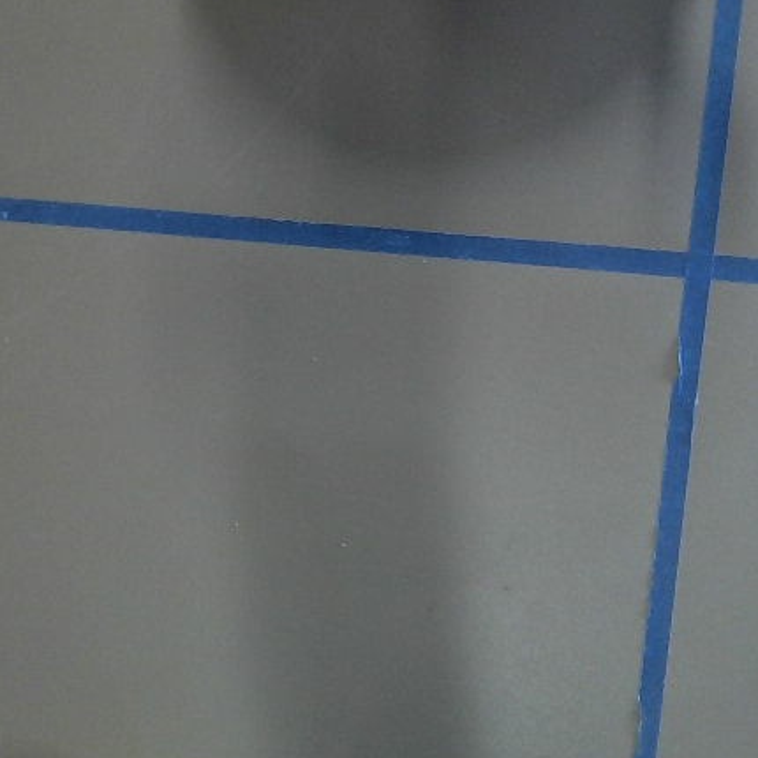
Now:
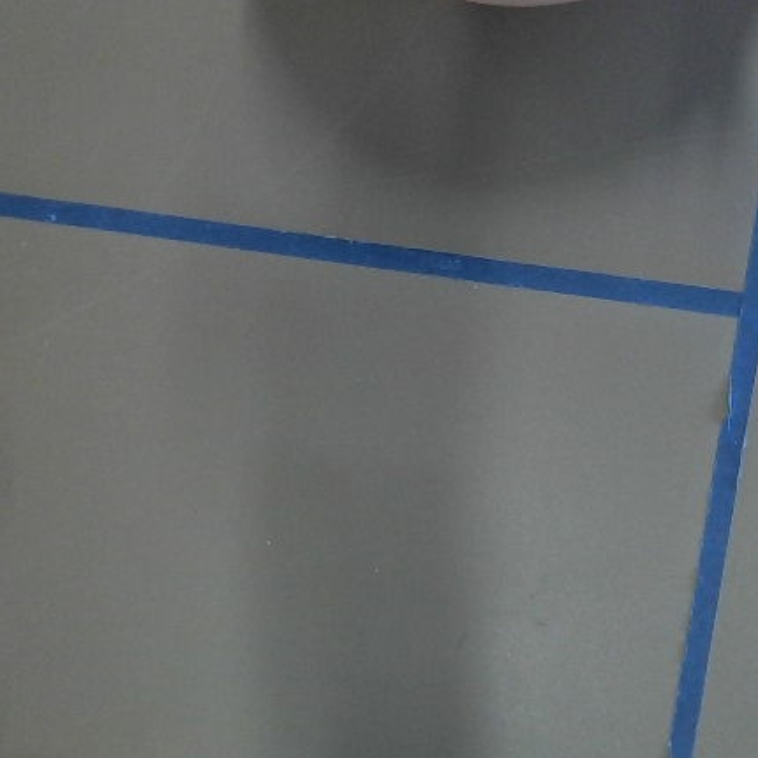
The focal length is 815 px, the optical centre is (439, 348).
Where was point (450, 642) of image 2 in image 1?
[420, 611]
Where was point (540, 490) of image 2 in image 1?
[500, 458]
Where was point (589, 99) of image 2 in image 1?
[527, 69]
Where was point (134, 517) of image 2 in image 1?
[104, 506]
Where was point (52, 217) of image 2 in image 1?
[3, 215]
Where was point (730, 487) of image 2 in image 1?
[685, 444]
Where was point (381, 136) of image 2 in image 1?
[324, 117]
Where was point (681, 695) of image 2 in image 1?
[647, 650]
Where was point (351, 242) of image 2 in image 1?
[301, 223]
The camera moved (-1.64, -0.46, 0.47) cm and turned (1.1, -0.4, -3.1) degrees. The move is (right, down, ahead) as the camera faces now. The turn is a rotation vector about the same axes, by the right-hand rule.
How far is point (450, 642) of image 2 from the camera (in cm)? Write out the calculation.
In image 1: (420, 611)
Lens distortion: small
Without the rotation = (420, 611) rotated by (-1.1, 0.4, 3.1) degrees = (411, 627)
Shift in x = 411 - 450 = -39 px
Pixels from centre = 411 - 439 = -28 px
Depth = (focal length * move right - pixels from centre * move ahead) / shift = (815 * (-1.64) - (-28) * 0.47) / (-39) = (-1336.6 - (-13.16)) / (-39) = -1323.44 / (-39) = 33.9 cm
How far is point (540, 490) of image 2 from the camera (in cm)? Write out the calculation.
In image 1: (500, 458)
Lens distortion: small
Without the rotation = (500, 458) rotated by (-1.1, 0.4, 3.1) degrees = (499, 477)
Shift in x = 499 - 540 = -41 px
Pixels from centre = 499 - 439 = 60 px
Depth = (focal length * move right - pixels from centre * move ahead) / shift = (815 * (-1.64) - 60 * 0.47) / (-41) = (-1336.6 - 28.2) / (-41) = -1364.8 / (-41) = 33.3 cm
